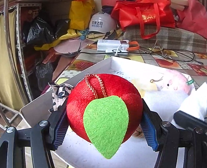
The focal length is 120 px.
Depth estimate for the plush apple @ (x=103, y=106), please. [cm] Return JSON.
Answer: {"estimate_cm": 7.7}
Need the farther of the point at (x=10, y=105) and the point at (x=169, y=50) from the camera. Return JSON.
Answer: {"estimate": "point at (x=10, y=105)"}
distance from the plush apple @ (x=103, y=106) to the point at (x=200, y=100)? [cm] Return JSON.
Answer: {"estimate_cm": 11.6}
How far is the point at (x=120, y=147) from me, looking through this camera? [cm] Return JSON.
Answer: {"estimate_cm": 15.4}
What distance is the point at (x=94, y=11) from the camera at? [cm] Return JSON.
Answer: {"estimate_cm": 79.6}
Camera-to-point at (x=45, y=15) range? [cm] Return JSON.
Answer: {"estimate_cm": 78.6}
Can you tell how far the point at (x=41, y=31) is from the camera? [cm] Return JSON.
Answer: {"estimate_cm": 72.0}
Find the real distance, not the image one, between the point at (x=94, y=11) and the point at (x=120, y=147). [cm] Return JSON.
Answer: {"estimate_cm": 91.7}
